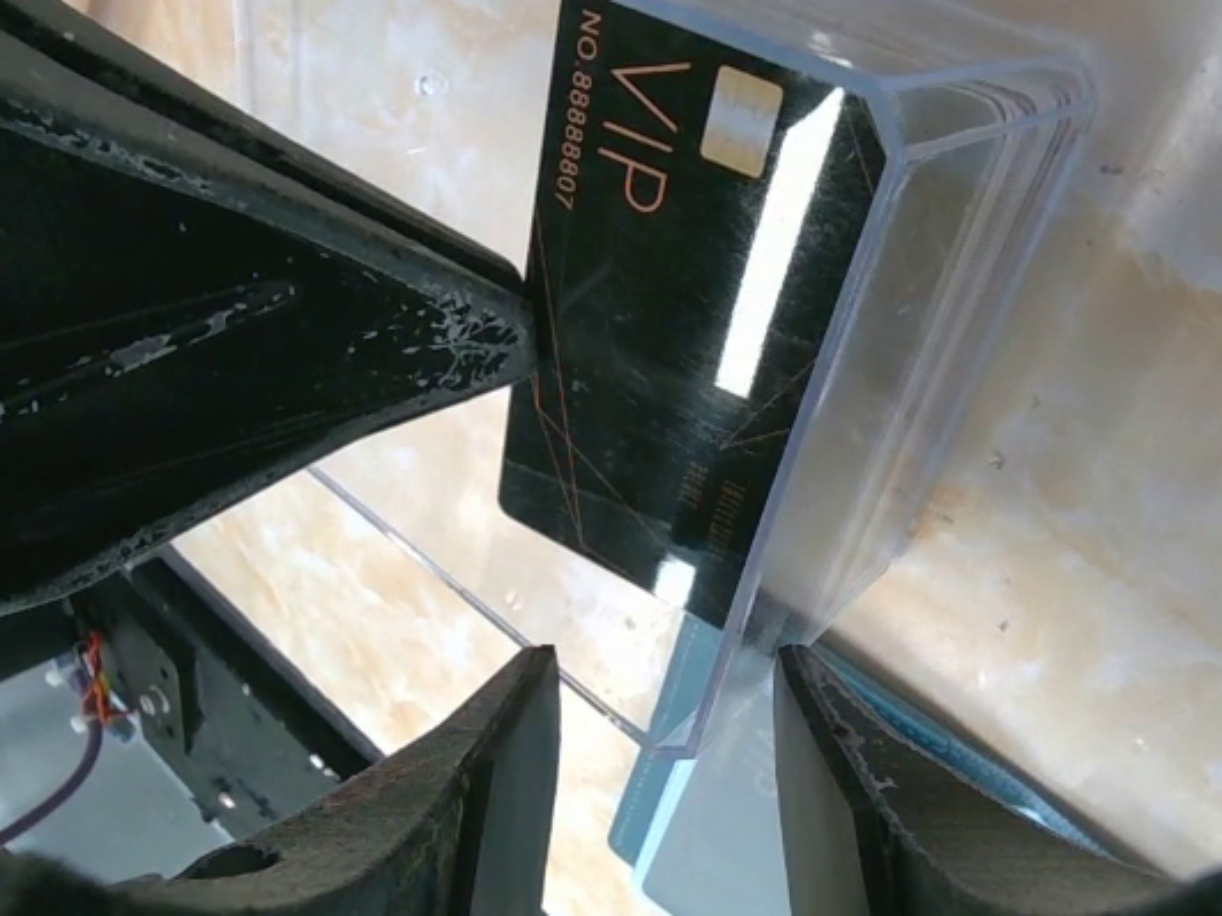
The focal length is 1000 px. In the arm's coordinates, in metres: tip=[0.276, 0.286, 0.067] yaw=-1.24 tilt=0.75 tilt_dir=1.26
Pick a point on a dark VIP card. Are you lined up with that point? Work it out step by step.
Dark VIP card: at (709, 173)
Where the gripper would land if it went straight down: (840, 539)
Gap right in the picture ≈ 0.003 m
Gap up in the picture ≈ 0.069 m
Picture right, in the arm's axes = (cos(yaw), sin(yaw)) = (cos(-1.24), sin(-1.24)) = (0.325, -0.946)
Picture up, in the arm's axes = (-sin(yaw), cos(yaw)) = (0.946, 0.325)
Move = gap right × picture right + gap up × picture up = 0.003 × (0.325, -0.946) + 0.069 × (0.946, 0.325) = (0.066, 0.020) m
Target = tip + move = (0.276, 0.286) + (0.066, 0.020) = (0.342, 0.306) m
Distance to move = √(0.066² + 0.020²) = 0.069 m
Lined up (within 0.02 m)? 0.069 ≥ 0.02, so no
